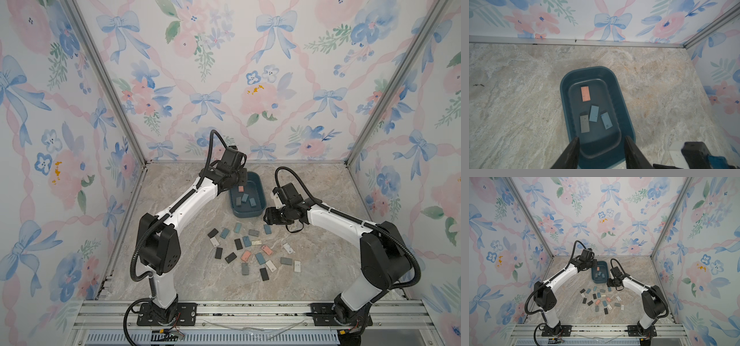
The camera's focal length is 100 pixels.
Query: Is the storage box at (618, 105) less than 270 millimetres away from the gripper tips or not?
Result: Yes
